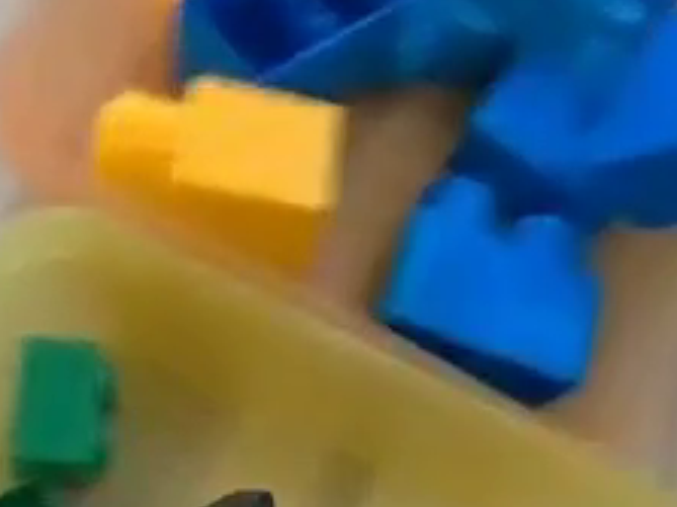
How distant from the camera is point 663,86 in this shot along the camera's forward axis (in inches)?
11.26

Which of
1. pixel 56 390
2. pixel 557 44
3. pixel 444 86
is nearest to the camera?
pixel 56 390

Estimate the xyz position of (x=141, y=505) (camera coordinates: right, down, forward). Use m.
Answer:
(-0.054, 0.070, 0.279)

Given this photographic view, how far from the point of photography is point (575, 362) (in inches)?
11.49

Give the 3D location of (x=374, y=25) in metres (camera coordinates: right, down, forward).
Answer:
(0.012, -0.066, 0.298)

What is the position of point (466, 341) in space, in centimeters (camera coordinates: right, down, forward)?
(3.8, 2.6, 28.7)

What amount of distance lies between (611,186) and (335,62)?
8.9cm

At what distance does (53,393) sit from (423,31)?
0.554 feet

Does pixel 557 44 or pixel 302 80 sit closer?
pixel 302 80

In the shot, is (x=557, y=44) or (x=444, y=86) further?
(x=444, y=86)

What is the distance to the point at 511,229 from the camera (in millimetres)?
316

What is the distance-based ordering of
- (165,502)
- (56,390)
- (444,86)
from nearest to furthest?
1. (56,390)
2. (165,502)
3. (444,86)

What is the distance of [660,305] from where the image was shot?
34.6 centimetres

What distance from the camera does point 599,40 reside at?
32.3 cm

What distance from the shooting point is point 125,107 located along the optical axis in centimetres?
26.6

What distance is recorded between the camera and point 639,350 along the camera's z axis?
1.102 ft

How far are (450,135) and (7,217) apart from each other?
14.5 centimetres

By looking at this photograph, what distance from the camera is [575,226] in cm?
31.6

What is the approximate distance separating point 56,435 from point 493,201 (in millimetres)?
148

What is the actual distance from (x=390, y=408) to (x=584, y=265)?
9.0cm

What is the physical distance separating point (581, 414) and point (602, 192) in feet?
0.248

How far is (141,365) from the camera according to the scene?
11.45 inches
